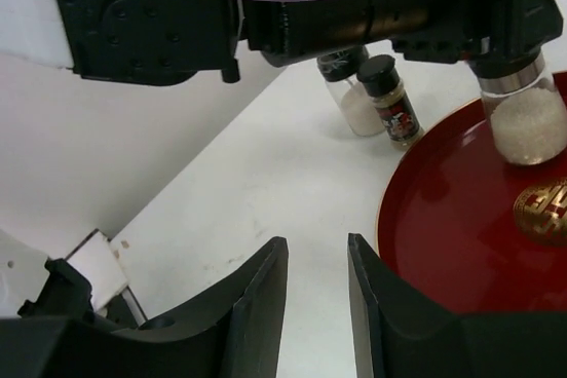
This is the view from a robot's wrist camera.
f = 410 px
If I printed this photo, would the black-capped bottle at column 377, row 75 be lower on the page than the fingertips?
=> no
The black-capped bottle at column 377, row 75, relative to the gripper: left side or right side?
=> right
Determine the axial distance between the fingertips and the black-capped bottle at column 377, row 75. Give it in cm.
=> 26.0
